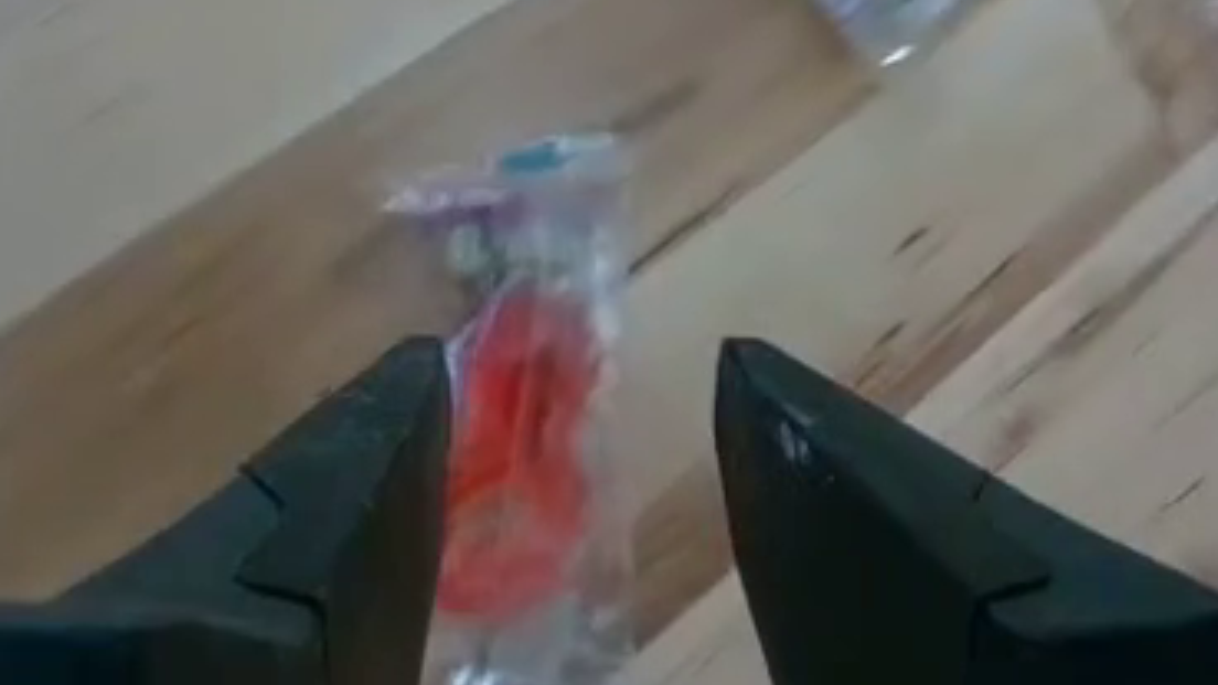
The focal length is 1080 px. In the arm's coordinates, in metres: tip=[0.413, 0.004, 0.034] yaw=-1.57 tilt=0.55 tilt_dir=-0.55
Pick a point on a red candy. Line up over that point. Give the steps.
Red candy: at (517, 408)
Spot straight below the gripper: (483, 377)
Error right in the picture ≈ 0.005 m
Error up in the picture ≈ -0.005 m
Picture right, in the arm's axes = (cos(yaw), sin(yaw)) = (cos(-1.57), sin(-1.57)) = (0.001, -1.000)
Picture up, in the arm's axes = (-sin(yaw), cos(yaw)) = (1.000, 0.001)
Move = error right · picture right + error up · picture up = 0.005 · (0.001, -1.000) + (-0.005) · (1.000, 0.001) = (-0.005, -0.005) m
Goal = tip + move = (0.413, 0.004) + (-0.005, -0.005) = (0.408, -0.001) m
Length of the move = √((-0.005)² + (-0.005)²) = 0.007 m
Already lined up (within 0.02 m)? 0.007 < 0.02, so yes
